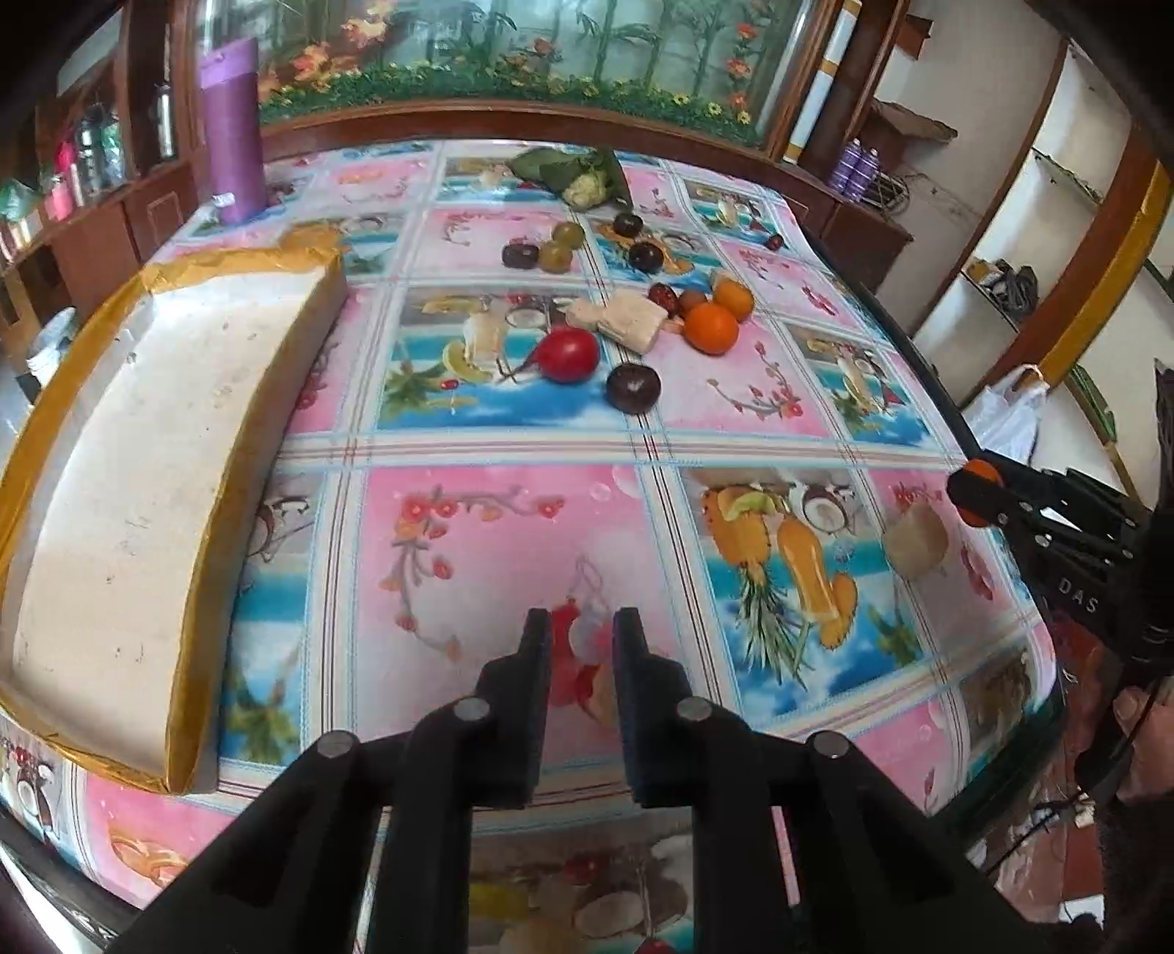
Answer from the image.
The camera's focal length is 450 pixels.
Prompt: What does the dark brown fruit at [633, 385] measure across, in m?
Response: around 0.028 metres

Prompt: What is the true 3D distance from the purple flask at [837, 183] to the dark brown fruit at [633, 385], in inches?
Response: around 58.8 inches

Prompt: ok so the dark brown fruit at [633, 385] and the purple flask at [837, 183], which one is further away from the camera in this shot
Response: the purple flask

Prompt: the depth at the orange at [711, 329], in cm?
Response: around 25.6 centimetres

